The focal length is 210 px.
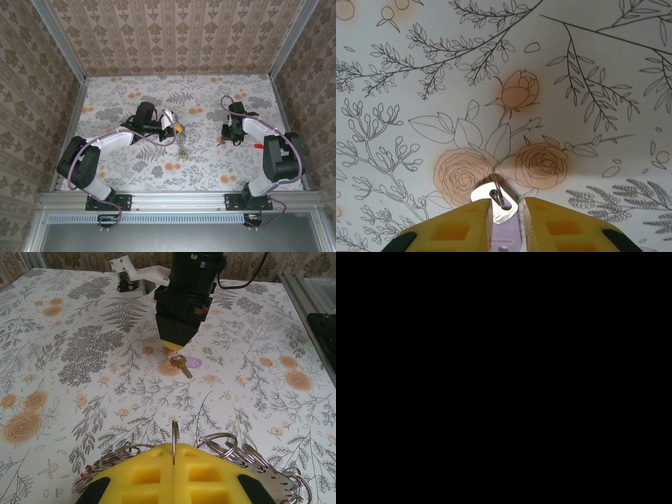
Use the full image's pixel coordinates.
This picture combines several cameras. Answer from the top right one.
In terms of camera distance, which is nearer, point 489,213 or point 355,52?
point 489,213

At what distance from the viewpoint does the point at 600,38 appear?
8.8cm

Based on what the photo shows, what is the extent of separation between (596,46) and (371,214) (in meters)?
0.161

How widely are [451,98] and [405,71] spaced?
2.6cm

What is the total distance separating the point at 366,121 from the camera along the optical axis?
0.382 ft

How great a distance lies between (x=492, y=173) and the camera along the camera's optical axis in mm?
113

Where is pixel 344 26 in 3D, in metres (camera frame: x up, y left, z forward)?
(0.049, 0.078, 0.103)

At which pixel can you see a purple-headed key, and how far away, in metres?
(504,215), 0.119 metres

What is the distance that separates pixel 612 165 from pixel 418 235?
0.089 metres

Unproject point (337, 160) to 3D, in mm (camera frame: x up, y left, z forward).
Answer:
(-21, 101, 127)

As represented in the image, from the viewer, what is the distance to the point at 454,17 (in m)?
0.095

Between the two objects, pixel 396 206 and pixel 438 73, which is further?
pixel 396 206

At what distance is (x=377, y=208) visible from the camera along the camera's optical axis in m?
0.133

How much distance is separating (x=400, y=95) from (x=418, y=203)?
2.54 inches

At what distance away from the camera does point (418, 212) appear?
5.05 inches

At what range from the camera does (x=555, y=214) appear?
0.236 ft

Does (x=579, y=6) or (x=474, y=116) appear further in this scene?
(x=474, y=116)

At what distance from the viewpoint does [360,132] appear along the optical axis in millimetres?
119
